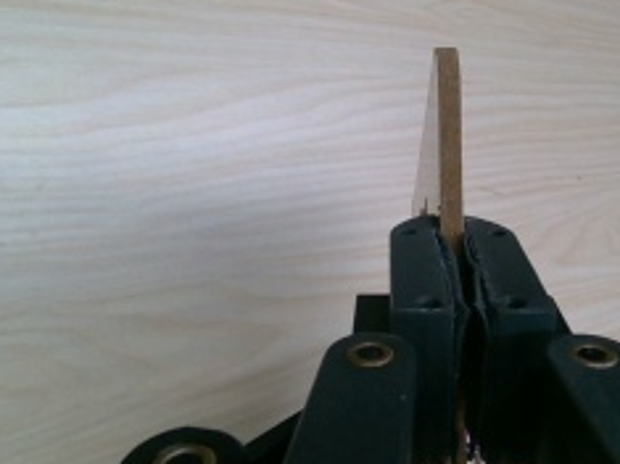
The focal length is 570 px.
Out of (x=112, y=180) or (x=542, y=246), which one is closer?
(x=112, y=180)

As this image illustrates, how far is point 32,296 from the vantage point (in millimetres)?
239

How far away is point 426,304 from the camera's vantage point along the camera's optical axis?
83 millimetres

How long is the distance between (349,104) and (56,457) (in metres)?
0.22

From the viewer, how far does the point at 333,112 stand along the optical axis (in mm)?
327

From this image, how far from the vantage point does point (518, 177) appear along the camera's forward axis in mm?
373

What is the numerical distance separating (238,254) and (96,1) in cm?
13.9

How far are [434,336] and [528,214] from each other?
315 mm

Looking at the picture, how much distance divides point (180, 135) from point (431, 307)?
0.22 m

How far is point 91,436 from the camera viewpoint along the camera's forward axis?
0.756 feet

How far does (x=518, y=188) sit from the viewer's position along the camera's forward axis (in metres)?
0.37

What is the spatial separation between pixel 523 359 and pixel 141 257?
0.685ft

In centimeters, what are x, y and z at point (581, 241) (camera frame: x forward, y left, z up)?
(38.1, -19.2, -0.7)

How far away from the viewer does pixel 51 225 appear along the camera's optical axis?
250mm

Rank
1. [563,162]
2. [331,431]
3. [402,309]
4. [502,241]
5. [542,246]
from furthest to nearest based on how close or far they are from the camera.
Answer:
[563,162]
[542,246]
[502,241]
[402,309]
[331,431]

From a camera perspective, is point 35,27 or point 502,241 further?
point 35,27

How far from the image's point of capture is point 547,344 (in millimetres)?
77

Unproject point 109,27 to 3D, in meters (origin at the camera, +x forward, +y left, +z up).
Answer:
(0.289, 0.093, 0.097)

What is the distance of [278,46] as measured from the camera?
0.33 meters

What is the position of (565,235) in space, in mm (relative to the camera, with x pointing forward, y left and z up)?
(376, -177, -3)

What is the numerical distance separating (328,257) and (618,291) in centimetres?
22.8

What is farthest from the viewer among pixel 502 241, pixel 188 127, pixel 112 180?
pixel 188 127

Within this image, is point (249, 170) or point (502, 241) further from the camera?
point (249, 170)
